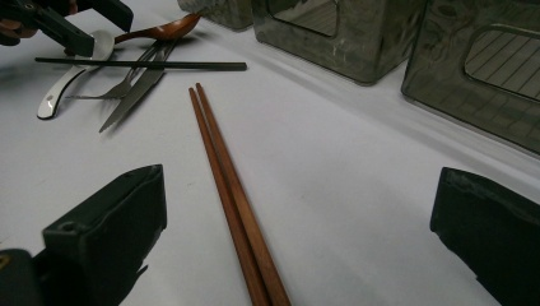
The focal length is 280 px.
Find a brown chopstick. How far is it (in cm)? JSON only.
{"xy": [227, 181], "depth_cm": 17.5}
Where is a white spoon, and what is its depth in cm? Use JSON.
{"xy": [103, 40], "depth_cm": 31.6}
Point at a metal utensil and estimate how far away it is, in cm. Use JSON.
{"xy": [117, 92], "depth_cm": 26.2}
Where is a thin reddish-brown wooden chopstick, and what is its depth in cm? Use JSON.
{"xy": [269, 270], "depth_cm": 13.1}
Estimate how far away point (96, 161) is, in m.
0.21
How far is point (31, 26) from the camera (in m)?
0.26
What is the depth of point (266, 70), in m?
0.26
